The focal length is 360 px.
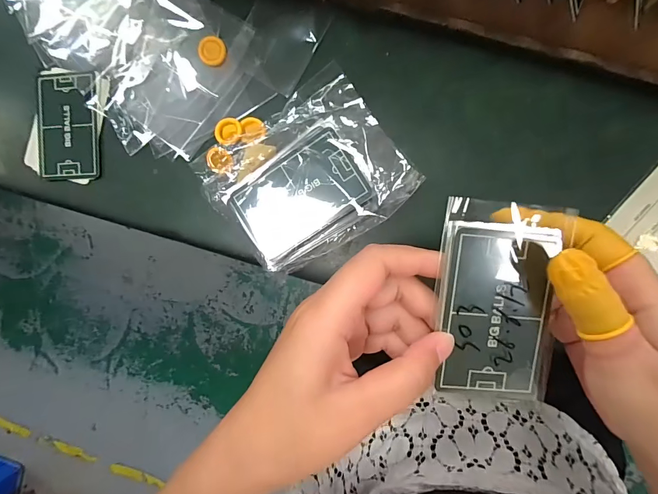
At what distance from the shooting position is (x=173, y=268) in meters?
1.208

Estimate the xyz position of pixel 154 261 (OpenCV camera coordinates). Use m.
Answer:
(-0.554, 0.047, 1.149)

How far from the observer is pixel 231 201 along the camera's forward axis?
250 millimetres

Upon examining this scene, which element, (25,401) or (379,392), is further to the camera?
(25,401)

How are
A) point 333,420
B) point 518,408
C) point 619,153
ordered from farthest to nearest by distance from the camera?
point 518,408, point 619,153, point 333,420

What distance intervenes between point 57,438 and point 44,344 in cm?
31.4

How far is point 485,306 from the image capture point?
181 mm

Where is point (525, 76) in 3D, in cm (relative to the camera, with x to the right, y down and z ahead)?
(13.2, -11.5, 24.4)

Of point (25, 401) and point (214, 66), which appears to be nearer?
point (214, 66)

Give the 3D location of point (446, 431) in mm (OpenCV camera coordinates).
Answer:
(106, 166, 327)

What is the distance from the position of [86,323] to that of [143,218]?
3.615 ft

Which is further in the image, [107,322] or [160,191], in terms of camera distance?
[107,322]

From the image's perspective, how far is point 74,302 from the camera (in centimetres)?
115.9

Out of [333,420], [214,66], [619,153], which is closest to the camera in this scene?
[333,420]

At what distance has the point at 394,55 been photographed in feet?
0.843

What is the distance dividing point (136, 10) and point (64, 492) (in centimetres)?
155.6

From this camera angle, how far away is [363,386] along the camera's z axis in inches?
6.24

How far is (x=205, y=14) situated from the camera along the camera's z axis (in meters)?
0.271

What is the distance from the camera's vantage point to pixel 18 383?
3.981 ft

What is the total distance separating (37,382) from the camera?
1212 millimetres

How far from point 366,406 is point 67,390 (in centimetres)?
141.2

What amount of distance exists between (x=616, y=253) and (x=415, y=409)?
24.2 cm

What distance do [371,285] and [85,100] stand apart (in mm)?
275
